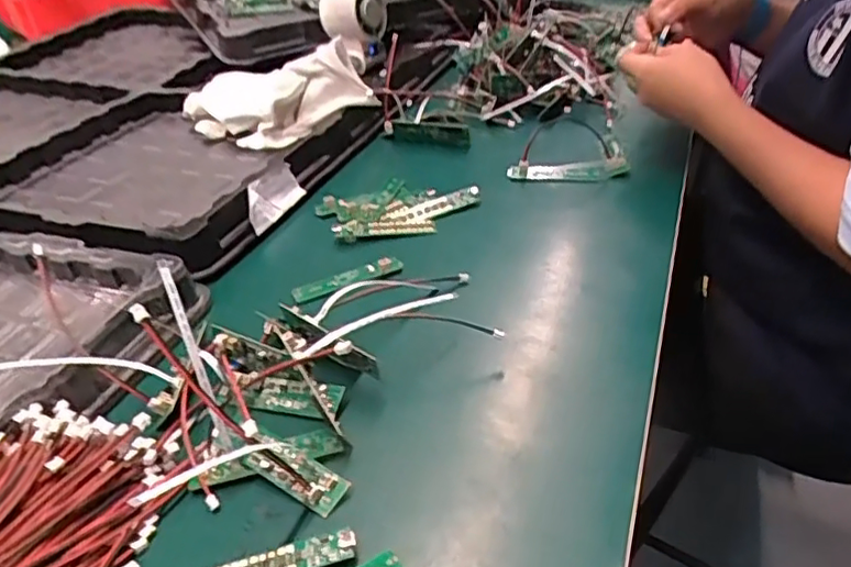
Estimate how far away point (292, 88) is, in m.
0.638
